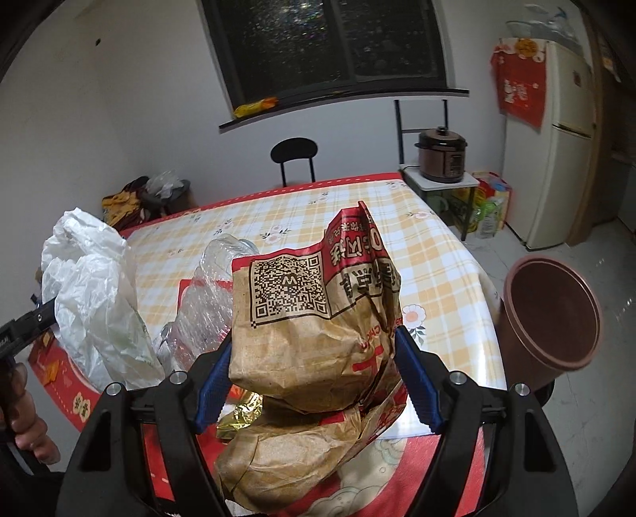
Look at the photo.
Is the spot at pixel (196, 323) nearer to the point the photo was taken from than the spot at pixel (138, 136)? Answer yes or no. yes
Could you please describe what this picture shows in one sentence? A gripper is at a table with a checked cloth in a white-walled room, with a crumpled brown paper bag between its jaws and a fridge, a bin and chairs in the background.
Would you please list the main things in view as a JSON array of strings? ["paper bag", "white plastic bag", "clear plastic packaging", "table", "checked cloth", "chair", "cooker", "fridge", "bin", "window", "gripper", "hand"]
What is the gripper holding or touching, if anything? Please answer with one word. Bag
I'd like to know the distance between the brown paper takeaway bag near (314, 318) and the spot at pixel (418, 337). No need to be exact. ~24 centimetres
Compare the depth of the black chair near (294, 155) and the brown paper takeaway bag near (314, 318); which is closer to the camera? the brown paper takeaway bag
